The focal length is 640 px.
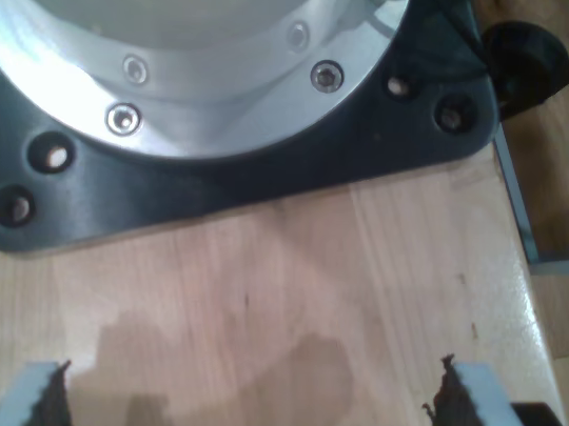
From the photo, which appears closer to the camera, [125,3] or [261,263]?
[125,3]

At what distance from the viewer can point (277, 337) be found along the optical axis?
6.87 inches

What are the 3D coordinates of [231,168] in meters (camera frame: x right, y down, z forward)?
(-0.014, -0.012, 0.173)

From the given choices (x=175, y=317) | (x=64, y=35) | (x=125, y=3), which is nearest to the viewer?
(x=125, y=3)

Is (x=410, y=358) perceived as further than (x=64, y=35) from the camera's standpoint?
Yes

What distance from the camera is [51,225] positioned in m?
0.171

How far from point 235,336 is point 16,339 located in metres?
0.058

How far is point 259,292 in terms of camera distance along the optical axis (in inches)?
6.90

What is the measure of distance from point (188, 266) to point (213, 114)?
1.67 inches

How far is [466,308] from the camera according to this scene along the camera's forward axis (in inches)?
6.97

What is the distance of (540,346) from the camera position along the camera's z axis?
0.582ft

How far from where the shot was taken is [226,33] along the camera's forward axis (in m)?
0.137

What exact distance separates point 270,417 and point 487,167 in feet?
0.296

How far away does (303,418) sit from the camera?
17.3 cm

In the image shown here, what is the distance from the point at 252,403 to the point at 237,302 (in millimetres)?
27

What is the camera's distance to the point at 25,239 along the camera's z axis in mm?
170

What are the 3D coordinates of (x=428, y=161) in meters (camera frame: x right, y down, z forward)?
(0.039, -0.014, 0.175)

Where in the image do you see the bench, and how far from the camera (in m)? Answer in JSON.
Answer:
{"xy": [280, 295], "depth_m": 0.175}
